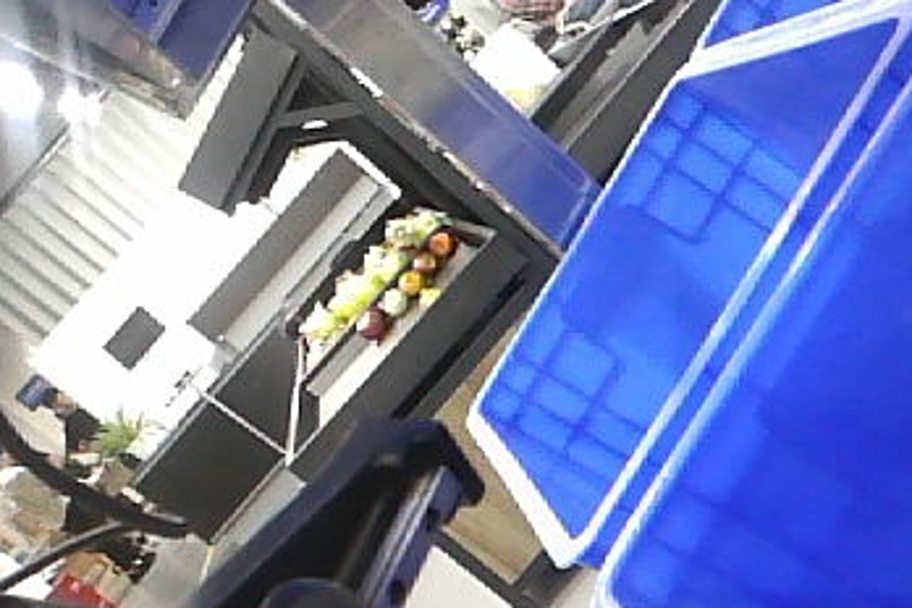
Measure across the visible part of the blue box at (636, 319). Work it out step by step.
Actual size ≈ 32.5 cm
Opposite edges: (522, 501), (833, 9)
Size in pixels = sqrt((833 - 522)^2 + (501 - 9)^2) = 582 px
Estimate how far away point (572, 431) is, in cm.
97.5
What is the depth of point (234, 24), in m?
0.844
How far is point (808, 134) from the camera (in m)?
0.883
